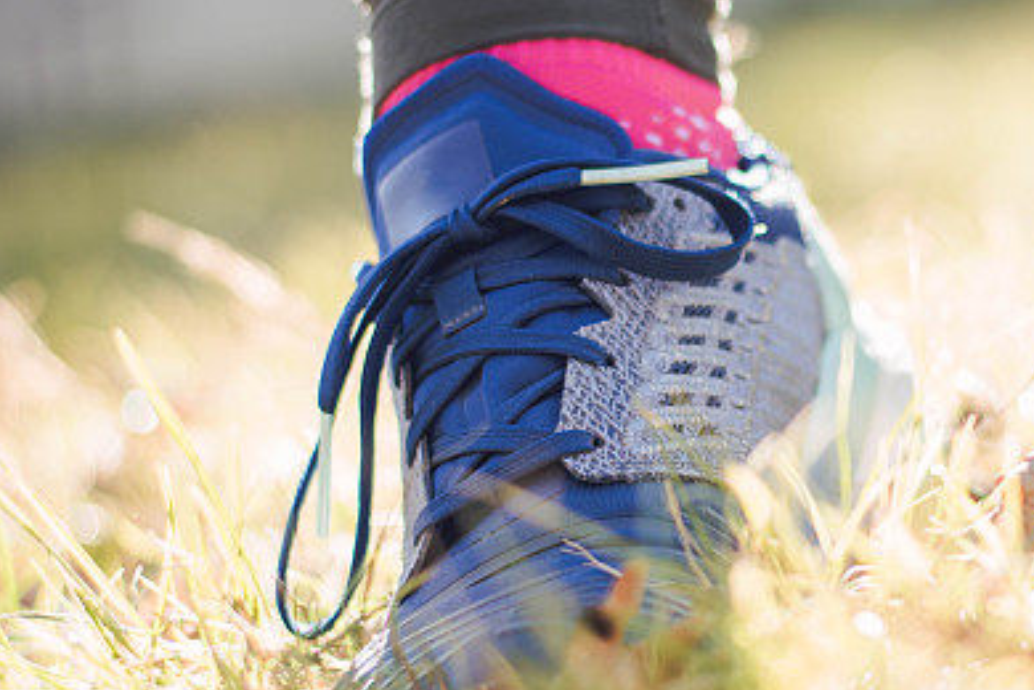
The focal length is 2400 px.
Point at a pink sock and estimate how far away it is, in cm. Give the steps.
Position in the image: (616, 94)
Endpoints: (422, 67), (735, 136)
Apparent size = sqrt((735 - 422)^2 + (136 - 67)^2) = 321 px
Actual size ≈ 9.2 cm
Depth = focal length * actual size / apparent size = 2400 * 9.2 / 321 = 68.8 cm
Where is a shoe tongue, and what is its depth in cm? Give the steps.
Position in the image: (446, 179)
Endpoints: (473, 57), (526, 486)
Apparent size = sqrt((526 - 473)^2 + (486 - 57)^2) = 432 px
Actual size ≈ 12.1 cm
Depth = focal length * actual size / apparent size = 2400 * 12.1 / 432 = 67.2 cm
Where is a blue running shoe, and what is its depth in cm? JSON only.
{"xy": [571, 370], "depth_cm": 63.4}
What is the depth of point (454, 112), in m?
0.671
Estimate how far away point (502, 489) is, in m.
0.615
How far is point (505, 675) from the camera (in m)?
0.568
